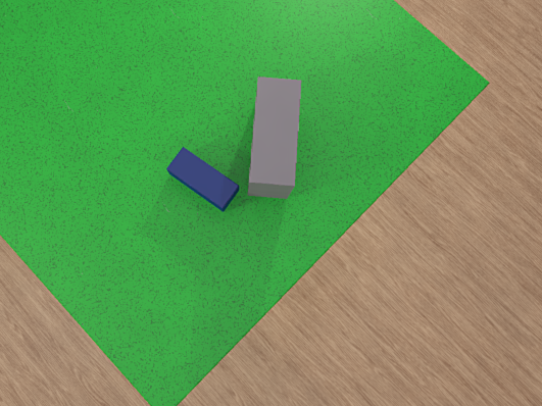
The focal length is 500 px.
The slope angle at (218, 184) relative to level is 0 deg.
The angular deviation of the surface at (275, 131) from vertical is 90 deg.
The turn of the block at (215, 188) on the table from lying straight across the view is 35 deg.
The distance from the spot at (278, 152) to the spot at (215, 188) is 12cm.
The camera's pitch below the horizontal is 81 deg.
